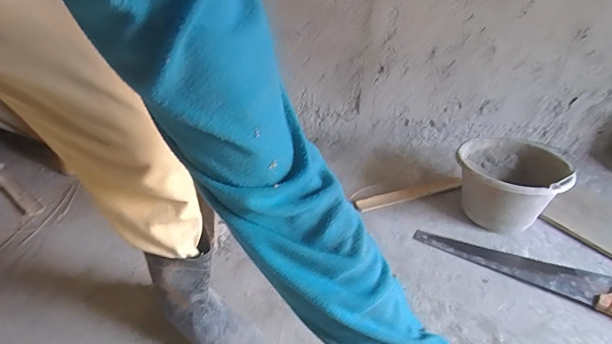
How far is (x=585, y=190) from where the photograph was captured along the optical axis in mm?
1076

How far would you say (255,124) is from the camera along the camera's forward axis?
210 mm

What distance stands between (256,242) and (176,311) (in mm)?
474

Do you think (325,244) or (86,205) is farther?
(86,205)

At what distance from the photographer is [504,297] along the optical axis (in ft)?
2.609

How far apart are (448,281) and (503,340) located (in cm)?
14.2

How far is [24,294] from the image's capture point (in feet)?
2.546

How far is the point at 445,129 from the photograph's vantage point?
1.166m

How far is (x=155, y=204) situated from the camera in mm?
450

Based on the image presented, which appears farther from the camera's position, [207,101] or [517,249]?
[517,249]

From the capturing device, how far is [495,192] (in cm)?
86.0

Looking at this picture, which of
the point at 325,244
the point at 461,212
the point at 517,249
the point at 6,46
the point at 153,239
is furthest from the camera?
the point at 461,212

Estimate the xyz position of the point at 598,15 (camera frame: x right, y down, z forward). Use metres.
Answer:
(0.721, -0.386, 0.963)

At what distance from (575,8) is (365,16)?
509 mm

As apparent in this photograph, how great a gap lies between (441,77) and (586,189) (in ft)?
1.638

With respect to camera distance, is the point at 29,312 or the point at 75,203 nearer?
the point at 29,312

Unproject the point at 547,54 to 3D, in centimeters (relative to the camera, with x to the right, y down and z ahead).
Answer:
(63.9, -31.3, 103.4)

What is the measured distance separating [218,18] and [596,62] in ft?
3.954

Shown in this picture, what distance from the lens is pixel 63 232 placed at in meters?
0.893

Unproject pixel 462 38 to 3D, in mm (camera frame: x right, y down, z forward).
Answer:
(410, -353, 1013)

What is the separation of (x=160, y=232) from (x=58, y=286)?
0.497 metres

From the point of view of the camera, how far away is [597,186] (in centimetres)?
109.7

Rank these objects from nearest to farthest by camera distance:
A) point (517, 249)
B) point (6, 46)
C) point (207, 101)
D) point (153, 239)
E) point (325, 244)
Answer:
1. point (207, 101)
2. point (325, 244)
3. point (6, 46)
4. point (153, 239)
5. point (517, 249)
